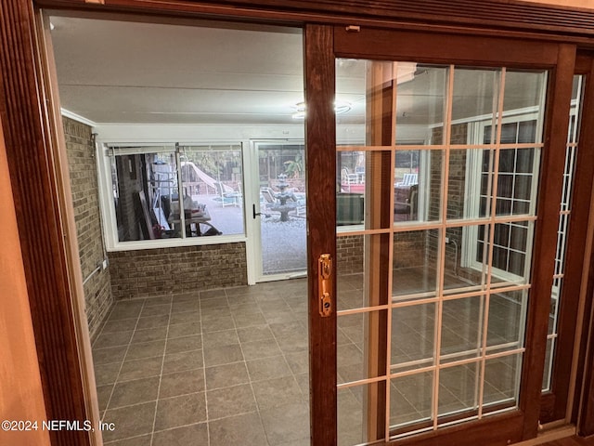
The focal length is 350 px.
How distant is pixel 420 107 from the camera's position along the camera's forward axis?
154cm

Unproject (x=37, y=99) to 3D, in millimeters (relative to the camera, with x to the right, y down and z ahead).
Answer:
(-795, -377, 1061)

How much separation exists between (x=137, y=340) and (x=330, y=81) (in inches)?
127

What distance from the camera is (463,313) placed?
5.80ft

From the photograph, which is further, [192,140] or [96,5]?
[192,140]

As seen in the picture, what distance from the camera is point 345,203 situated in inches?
58.1

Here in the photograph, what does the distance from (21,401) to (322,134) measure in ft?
4.66

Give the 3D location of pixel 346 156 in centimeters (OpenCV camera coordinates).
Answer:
(21, -28, 145)

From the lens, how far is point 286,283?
505 cm

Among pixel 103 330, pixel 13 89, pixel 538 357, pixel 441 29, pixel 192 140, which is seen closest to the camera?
pixel 13 89

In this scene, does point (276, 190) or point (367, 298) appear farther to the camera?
point (276, 190)

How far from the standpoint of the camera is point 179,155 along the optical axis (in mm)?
4594

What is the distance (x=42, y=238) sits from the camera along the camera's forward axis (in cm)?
111

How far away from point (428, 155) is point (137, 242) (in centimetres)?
403

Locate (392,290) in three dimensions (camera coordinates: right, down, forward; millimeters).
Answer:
(444, 314, 1617)

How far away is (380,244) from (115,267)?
3.94 metres

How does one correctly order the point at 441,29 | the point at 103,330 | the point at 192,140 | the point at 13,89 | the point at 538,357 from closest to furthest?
1. the point at 13,89
2. the point at 441,29
3. the point at 538,357
4. the point at 103,330
5. the point at 192,140

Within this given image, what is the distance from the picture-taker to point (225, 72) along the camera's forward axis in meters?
2.15

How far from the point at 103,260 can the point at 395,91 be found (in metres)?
3.99

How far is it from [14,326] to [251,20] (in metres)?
1.31

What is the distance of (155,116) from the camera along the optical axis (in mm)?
3830

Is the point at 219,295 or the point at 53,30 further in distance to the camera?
the point at 219,295

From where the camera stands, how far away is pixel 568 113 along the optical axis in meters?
1.62
